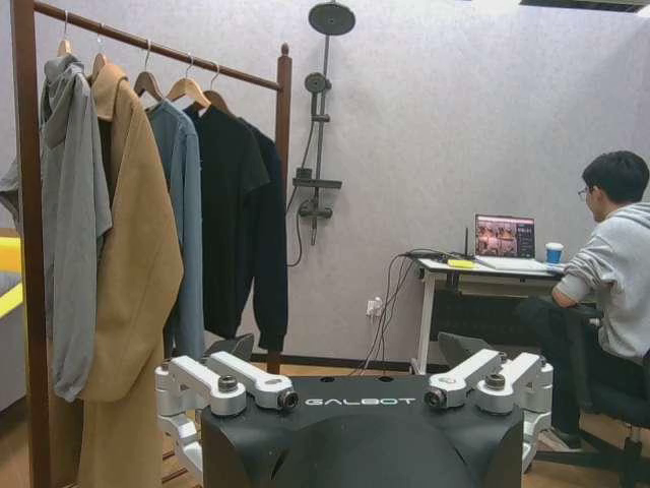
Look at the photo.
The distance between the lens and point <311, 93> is 224 cm.
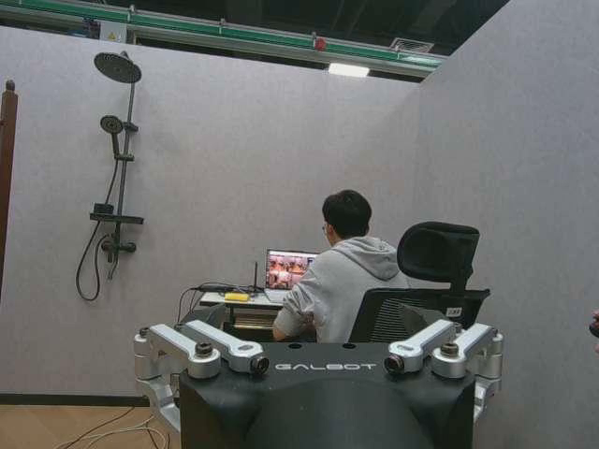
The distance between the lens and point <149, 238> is 217 cm.
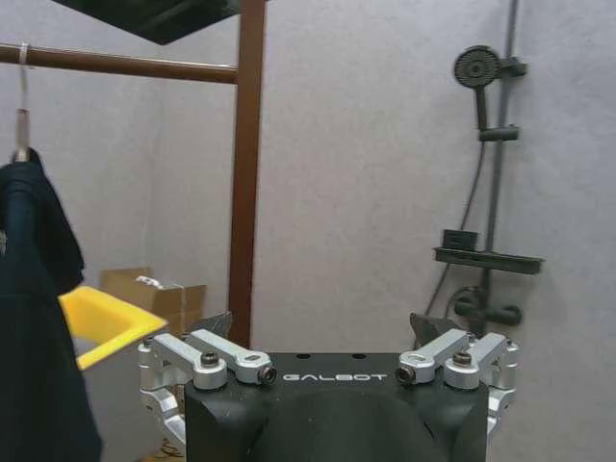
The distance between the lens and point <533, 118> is 106 cm.
